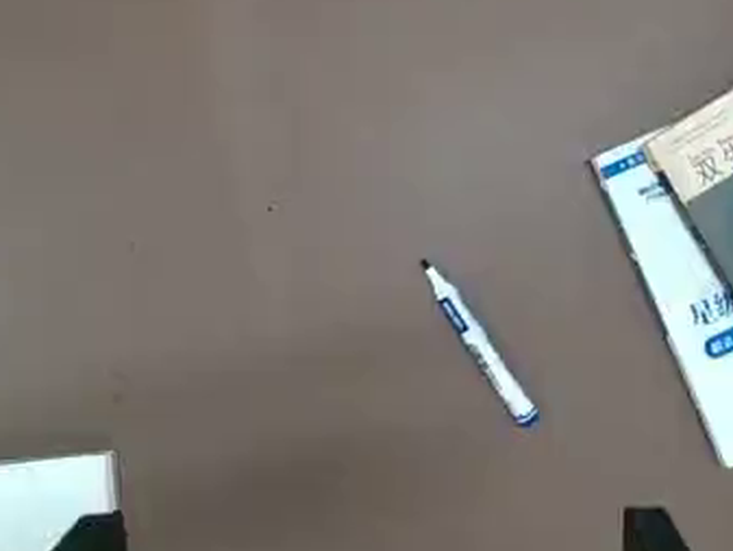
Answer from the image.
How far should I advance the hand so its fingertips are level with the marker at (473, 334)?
428mm.
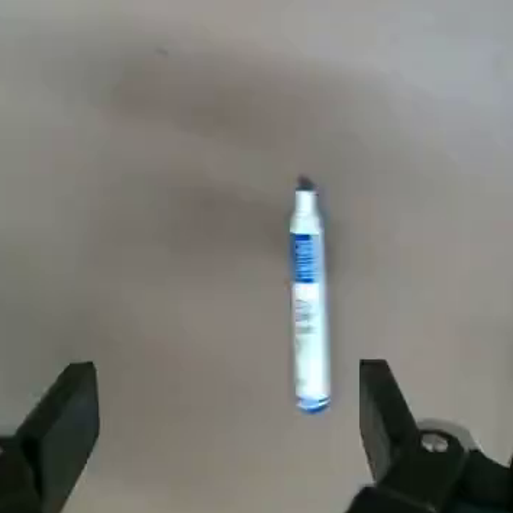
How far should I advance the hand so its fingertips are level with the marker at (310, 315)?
154mm.
